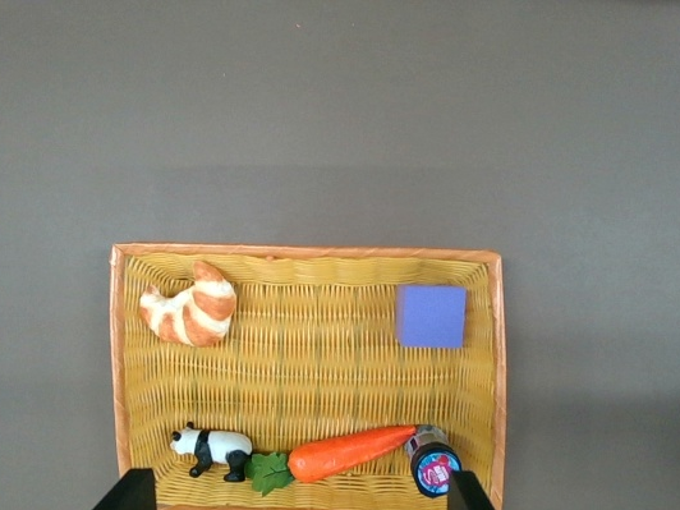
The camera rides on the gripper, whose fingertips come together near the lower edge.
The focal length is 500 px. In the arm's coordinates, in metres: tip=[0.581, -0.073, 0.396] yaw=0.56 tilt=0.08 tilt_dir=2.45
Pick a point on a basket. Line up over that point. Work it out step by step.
Basket: pixel (309, 364)
Spot straight below the gripper: (332, 361)
Offset right in the picture ≈ -0.025 m
Offset up in the picture ≈ -0.003 m
Picture right, in the arm's axes = (cos(yaw), sin(yaw)) = (cos(0.56), sin(0.56)) = (0.847, 0.531)
Picture up, in the arm's axes = (-sin(yaw), cos(yaw)) = (-0.531, 0.847)
Move = offset right × picture right + offset up × picture up = -0.025 × (0.847, 0.531) + (-0.003) × (-0.531, 0.847) = (-0.020, -0.016) m
Goal = tip + move = (0.581, -0.073) + (-0.020, -0.016) = (0.561, -0.089) m
Distance to move = √((-0.020)² + (-0.016)²) = 0.026 m
Already lined up (within 0.02 m)? 0.026 ≥ 0.02, so no
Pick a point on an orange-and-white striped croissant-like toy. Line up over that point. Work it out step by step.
Orange-and-white striped croissant-like toy: pixel (193, 318)
Spot straight below the gripper: (332, 361)
Offset right in the picture ≈ -0.142 m
Offset up in the picture ≈ 0.052 m
Picture right, in the arm's axes = (cos(yaw), sin(yaw)) = (cos(0.56), sin(0.56)) = (0.847, 0.531)
Picture up, in the arm's axes = (-sin(yaw), cos(yaw)) = (-0.531, 0.847)
Move = offset right × picture right + offset up × picture up = -0.142 × (0.847, 0.531) + 0.052 × (-0.531, 0.847) = (-0.148, -0.031) m
Goal = tip + move = (0.581, -0.073) + (-0.148, -0.031) = (0.433, -0.104) m
Distance to move = √((-0.148)² + (-0.031)²) = 0.151 m
Already lined up (within 0.02 m)? 0.151 ≥ 0.02, so no
